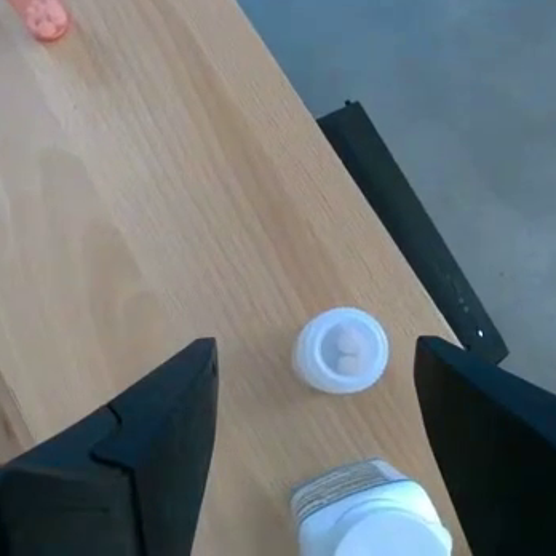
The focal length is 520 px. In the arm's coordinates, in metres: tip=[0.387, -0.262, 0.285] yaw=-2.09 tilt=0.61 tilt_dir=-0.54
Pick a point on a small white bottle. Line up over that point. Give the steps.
Small white bottle: pixel (344, 349)
Going straight down, the gripper lands at: (291, 384)
Offset right in the image ≈ 0.016 m
Offset up in the image ≈ 0.010 m
Image right, in the arm's axes = (cos(yaw), sin(yaw)) = (cos(-2.09), sin(-2.09)) = (-0.496, -0.868)
Image up, in the arm's axes = (-sin(yaw), cos(yaw)) = (0.868, -0.496)
Move = offset right × image right + offset up × image up = 0.016 × (-0.496, -0.868) + 0.010 × (0.868, -0.496) = (0.001, -0.019) m
Goal = tip + move = (0.387, -0.262) + (0.001, -0.019) = (0.388, -0.281) m
Length of the move = √(0.001² + (-0.019)²) = 0.019 m
Already lined up (within 0.02 m)? 0.019 < 0.02, so yes
